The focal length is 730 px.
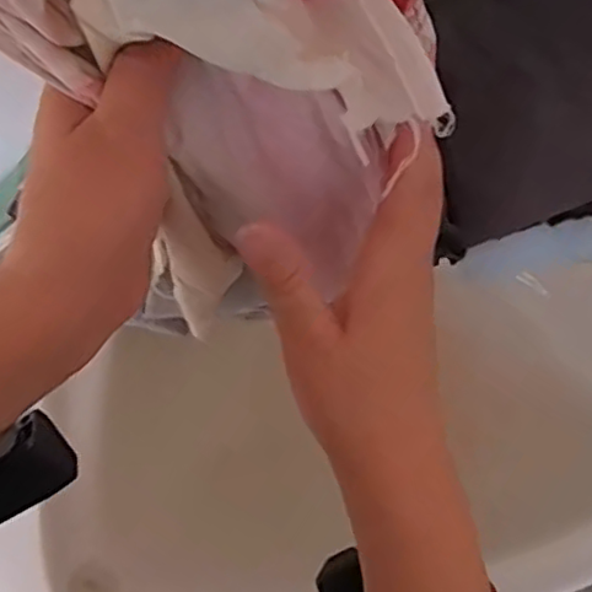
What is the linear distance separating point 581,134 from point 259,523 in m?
0.329

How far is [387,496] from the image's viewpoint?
284 mm

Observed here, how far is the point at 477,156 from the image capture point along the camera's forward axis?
1.407 ft

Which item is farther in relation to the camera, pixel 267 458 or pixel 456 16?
pixel 267 458

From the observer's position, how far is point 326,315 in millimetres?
283

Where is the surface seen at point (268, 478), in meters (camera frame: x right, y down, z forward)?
(-0.018, 0.126, 0.521)

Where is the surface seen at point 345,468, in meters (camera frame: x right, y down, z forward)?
(0.020, 0.067, 0.289)

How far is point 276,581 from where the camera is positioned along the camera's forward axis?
1.639 feet

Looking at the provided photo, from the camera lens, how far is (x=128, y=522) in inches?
20.20

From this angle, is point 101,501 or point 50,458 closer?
point 50,458

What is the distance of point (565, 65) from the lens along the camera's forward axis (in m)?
0.414

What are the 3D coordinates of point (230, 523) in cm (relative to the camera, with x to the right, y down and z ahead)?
(-4.3, 15.3, 51.3)

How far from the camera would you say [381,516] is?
0.934 ft

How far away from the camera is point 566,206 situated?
1.414 feet

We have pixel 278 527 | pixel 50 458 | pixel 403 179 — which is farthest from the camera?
pixel 278 527

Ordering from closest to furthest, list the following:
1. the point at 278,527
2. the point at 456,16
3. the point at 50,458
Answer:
the point at 50,458 < the point at 456,16 < the point at 278,527

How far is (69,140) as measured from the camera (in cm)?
27.0

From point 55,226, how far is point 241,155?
77 millimetres

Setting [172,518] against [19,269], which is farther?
[172,518]

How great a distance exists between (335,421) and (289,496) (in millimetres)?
246

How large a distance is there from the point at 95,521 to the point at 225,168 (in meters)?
0.307

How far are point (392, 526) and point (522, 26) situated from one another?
29.8 centimetres

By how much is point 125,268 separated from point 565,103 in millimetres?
276
